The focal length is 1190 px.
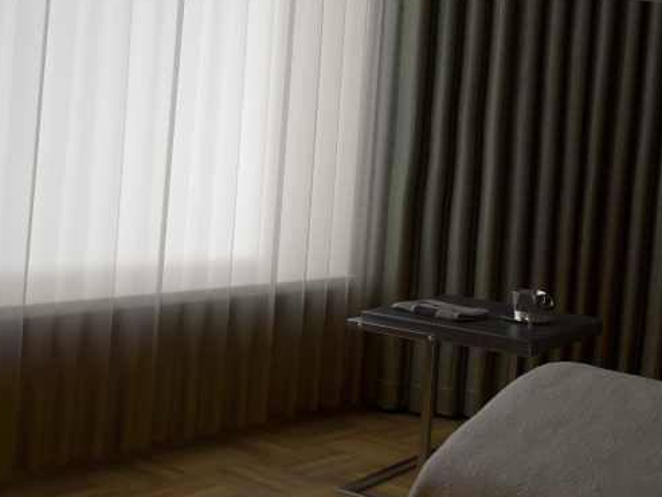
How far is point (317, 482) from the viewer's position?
3474 millimetres

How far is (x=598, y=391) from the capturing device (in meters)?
2.61

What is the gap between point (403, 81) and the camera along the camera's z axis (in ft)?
13.7

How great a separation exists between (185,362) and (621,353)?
5.42 feet

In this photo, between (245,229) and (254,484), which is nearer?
(254,484)

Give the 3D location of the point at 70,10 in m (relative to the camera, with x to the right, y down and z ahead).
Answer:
(-0.70, -0.64, 3.19)

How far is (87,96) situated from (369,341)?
152 centimetres

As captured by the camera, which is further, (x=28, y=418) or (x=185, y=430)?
(x=185, y=430)

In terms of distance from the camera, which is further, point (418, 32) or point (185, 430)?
point (418, 32)

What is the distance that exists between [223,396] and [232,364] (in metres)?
0.10

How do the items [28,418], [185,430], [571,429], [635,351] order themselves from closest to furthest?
[571,429]
[28,418]
[185,430]
[635,351]

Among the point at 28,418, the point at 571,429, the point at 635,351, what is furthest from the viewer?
the point at 635,351

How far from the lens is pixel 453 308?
3333 millimetres

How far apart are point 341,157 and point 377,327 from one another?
98 cm

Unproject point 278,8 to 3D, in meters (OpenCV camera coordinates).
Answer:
(-0.17, -0.76, 3.75)

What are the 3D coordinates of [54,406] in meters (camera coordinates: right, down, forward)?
(-0.76, 0.43, 3.37)

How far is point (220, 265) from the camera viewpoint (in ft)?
12.2

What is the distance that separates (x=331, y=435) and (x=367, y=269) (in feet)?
1.96

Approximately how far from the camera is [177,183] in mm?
3566

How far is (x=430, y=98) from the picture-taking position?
4205mm

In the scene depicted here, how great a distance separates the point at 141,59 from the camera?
11.2 feet

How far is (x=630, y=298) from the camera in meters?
4.32

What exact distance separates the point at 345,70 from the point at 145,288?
1073 millimetres
